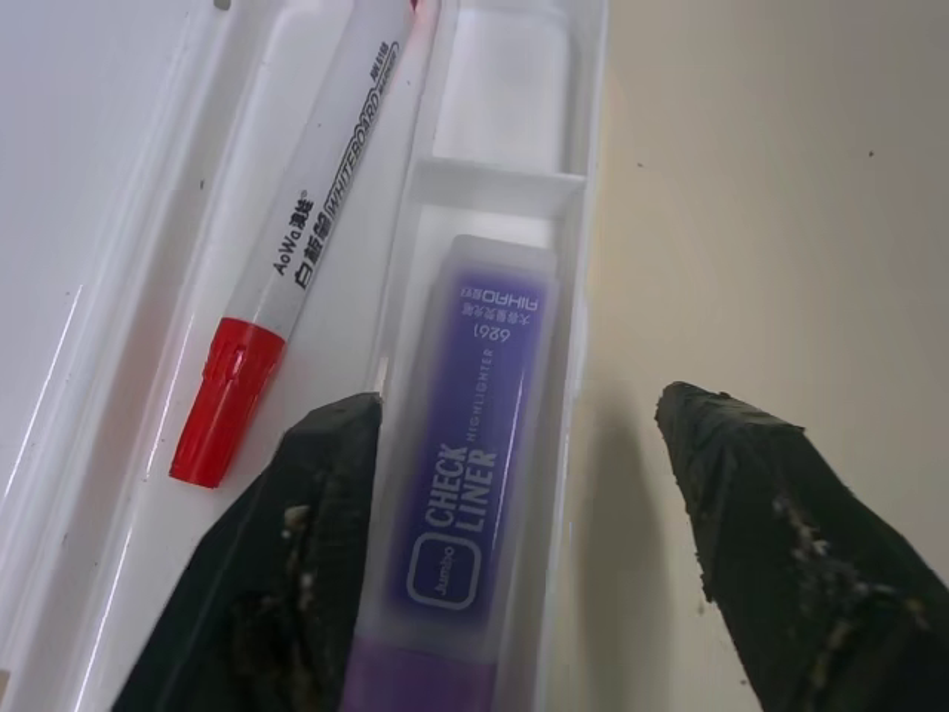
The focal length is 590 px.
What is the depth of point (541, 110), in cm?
16.5
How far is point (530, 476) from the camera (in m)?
0.12
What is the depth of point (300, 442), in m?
0.08
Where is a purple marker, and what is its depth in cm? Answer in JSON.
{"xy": [426, 645], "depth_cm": 10.2}
